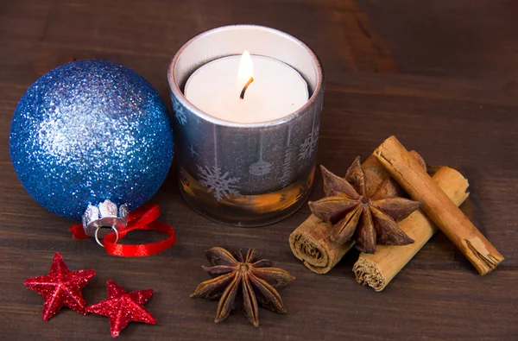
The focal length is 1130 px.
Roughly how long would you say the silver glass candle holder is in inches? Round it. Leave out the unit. 3
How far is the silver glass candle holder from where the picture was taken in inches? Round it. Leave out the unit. 16
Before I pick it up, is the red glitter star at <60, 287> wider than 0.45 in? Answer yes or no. yes
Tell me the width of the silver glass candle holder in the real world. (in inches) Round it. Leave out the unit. 2
